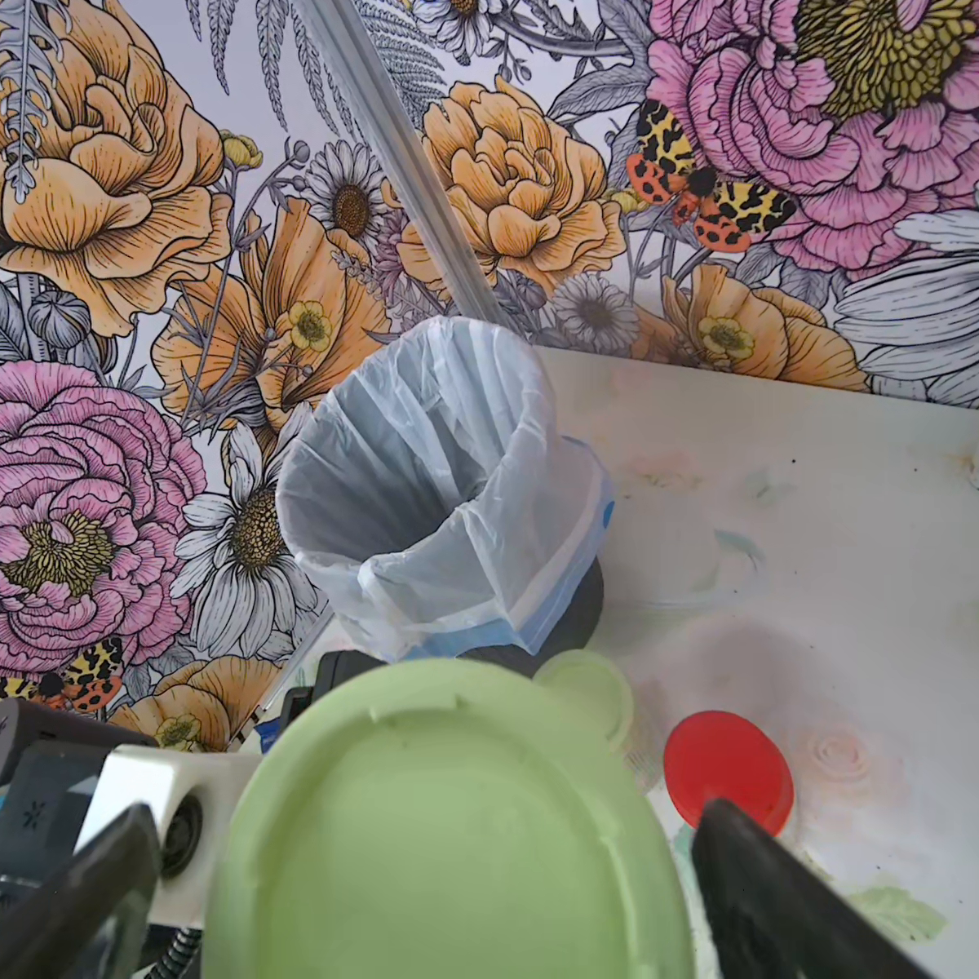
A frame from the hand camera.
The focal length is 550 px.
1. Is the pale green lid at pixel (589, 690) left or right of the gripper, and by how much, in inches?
right: 5
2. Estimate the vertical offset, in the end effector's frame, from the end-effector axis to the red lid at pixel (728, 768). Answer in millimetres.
down: 191
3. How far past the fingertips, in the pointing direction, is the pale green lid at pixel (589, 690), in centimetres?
24
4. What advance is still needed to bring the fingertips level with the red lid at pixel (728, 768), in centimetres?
17
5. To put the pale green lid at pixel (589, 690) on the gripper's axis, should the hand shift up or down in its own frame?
down
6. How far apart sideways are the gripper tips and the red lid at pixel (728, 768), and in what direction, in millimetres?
right: 182
